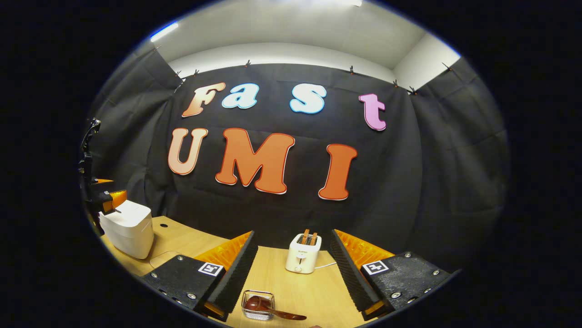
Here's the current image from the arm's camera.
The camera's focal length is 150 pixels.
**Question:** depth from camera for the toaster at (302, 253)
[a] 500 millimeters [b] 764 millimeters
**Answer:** a

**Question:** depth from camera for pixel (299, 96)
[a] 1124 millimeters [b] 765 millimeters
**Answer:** b

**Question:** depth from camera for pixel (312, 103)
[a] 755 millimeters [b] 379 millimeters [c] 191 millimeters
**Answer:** a

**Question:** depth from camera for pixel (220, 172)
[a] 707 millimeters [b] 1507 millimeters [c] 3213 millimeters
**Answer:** a

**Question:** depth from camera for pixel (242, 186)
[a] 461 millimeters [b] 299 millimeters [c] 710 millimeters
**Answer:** c

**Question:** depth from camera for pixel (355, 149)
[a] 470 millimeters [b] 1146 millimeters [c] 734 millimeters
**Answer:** c

